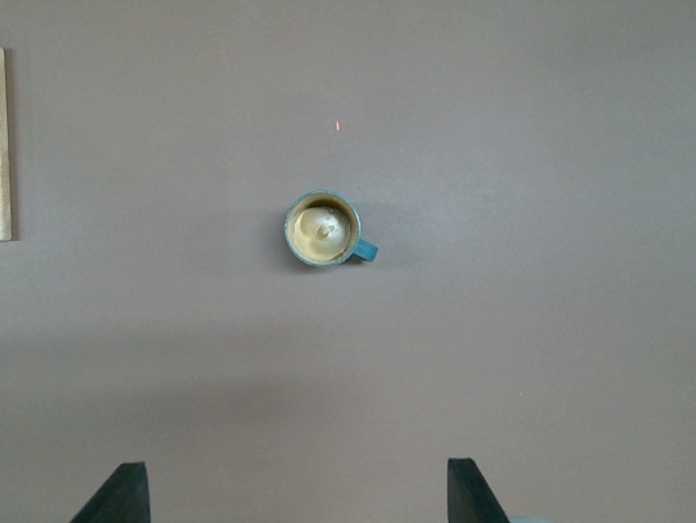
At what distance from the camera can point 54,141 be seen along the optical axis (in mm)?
629

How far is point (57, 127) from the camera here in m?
0.63

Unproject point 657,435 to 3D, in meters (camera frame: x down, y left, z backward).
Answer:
(0.227, -0.403, -0.661)

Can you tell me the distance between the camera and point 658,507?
66.2 centimetres

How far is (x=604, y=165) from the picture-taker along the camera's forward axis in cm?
65.4

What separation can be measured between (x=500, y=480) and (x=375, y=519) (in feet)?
0.56

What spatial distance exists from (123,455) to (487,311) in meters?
0.51

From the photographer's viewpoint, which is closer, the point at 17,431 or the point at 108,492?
the point at 108,492

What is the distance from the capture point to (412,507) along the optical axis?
2.136ft

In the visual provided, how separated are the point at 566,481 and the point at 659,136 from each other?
1.501 feet

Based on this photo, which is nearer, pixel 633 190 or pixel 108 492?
pixel 108 492

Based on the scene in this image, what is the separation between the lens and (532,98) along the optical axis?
65.0 centimetres

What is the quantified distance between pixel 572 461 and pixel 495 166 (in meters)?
0.40

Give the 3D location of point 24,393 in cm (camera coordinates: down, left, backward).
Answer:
(16.9, 41.8, -63.2)

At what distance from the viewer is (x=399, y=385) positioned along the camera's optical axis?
649mm

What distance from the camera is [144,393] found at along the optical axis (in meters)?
0.64

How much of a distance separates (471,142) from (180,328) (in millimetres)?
435

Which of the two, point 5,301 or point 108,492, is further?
point 5,301

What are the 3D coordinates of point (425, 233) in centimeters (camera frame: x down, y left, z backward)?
(-3.4, -9.7, -64.8)

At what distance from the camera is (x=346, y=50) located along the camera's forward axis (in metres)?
0.64

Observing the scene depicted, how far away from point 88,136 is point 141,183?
88mm
